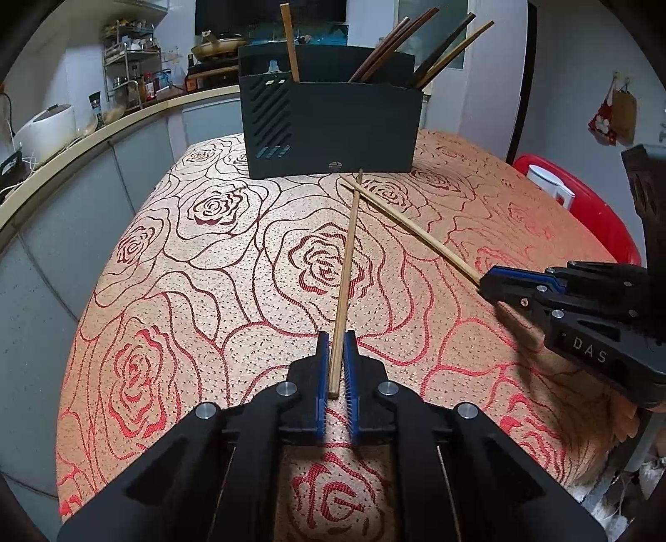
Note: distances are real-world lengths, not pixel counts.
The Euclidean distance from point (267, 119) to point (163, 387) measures 26.4 centimeters.
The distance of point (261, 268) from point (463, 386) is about 14.8 centimeters.
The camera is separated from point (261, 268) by 17.4 centimeters.
